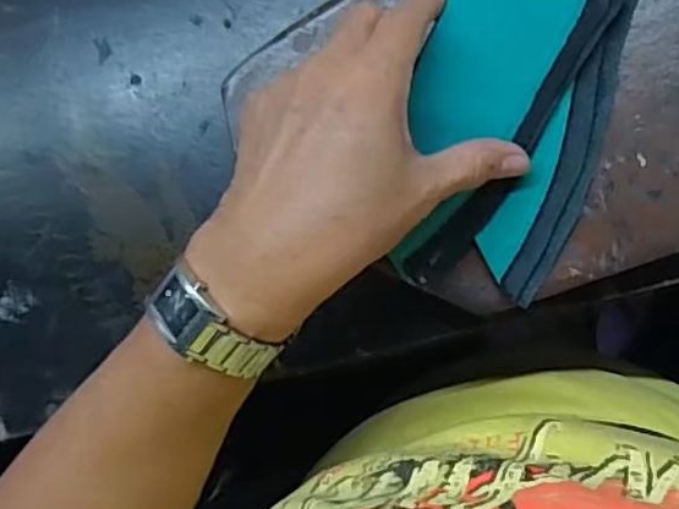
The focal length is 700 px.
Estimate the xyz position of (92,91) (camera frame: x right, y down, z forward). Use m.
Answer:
(-0.129, -0.089, 0.388)

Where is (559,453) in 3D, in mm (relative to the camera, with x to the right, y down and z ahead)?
(94, 83, 294)

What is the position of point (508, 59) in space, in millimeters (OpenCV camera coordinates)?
(78, -90, 305)

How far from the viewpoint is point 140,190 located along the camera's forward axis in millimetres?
376

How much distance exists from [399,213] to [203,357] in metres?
0.09

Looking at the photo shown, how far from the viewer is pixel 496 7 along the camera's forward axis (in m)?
0.30

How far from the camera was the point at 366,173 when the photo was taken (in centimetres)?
25.8

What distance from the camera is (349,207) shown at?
0.26 m

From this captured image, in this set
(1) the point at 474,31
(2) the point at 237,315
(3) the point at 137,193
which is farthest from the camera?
(3) the point at 137,193

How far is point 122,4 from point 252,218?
0.638ft

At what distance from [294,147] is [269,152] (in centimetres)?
1.1

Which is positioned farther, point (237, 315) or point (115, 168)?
point (115, 168)

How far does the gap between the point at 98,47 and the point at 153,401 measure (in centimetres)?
20.8

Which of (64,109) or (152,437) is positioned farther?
(64,109)

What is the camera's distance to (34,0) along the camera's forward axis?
395 mm

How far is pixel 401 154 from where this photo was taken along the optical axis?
0.882 ft

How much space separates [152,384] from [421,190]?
0.407 feet

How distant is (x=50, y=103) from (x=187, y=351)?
200 millimetres

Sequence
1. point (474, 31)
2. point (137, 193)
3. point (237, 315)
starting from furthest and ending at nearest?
1. point (137, 193)
2. point (474, 31)
3. point (237, 315)

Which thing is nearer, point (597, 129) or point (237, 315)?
point (237, 315)

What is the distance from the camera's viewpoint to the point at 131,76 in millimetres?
384

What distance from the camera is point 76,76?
39.2 centimetres

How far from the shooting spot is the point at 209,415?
0.29 metres
